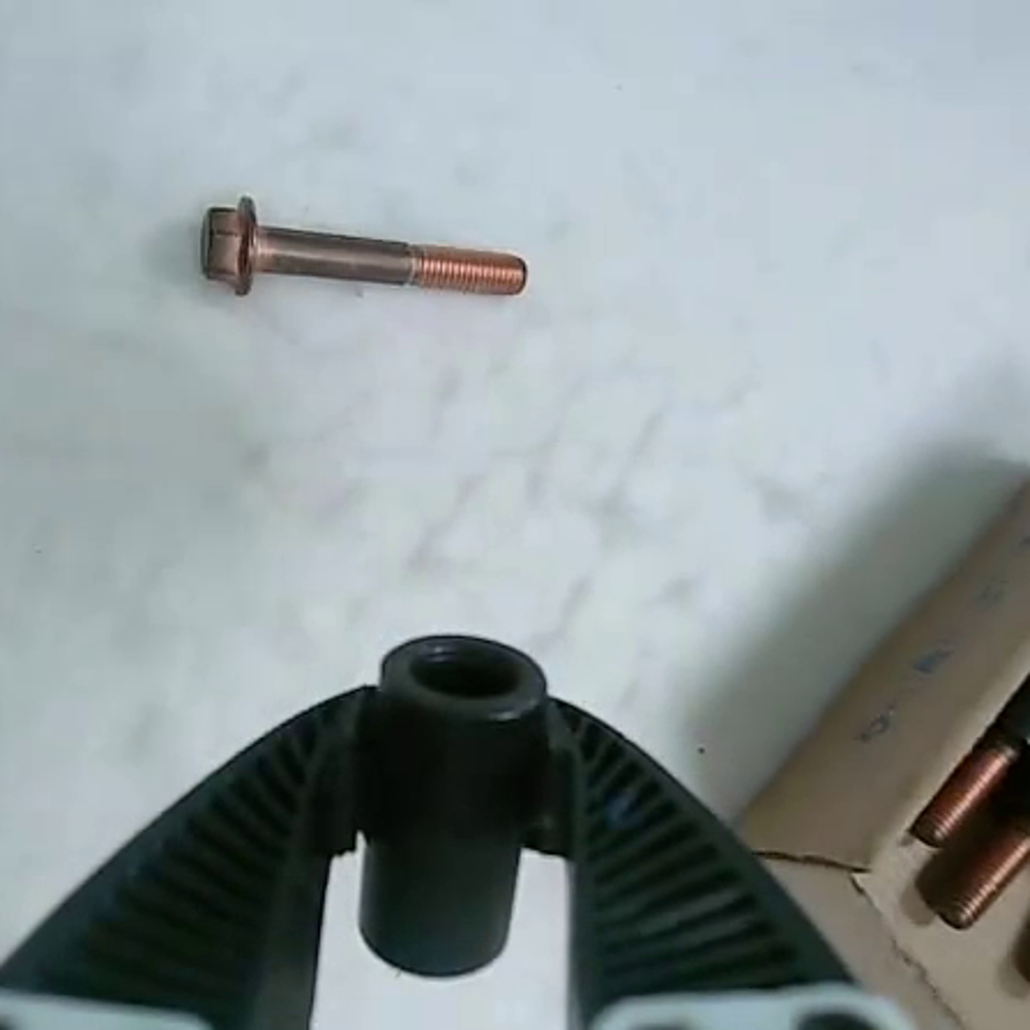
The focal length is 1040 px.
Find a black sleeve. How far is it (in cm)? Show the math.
Position in the image: (455, 830)
Edges: (464, 637), (464, 973)
Size in the image = 973 - 637 = 336 px
Physical size ≈ 4.2 cm
Depth = focal length × physical size / size in the image = 1040 × 4.2 / 336 = 13.0 cm
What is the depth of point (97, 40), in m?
0.233
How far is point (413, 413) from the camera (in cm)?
23.6
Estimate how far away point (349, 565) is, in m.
0.223
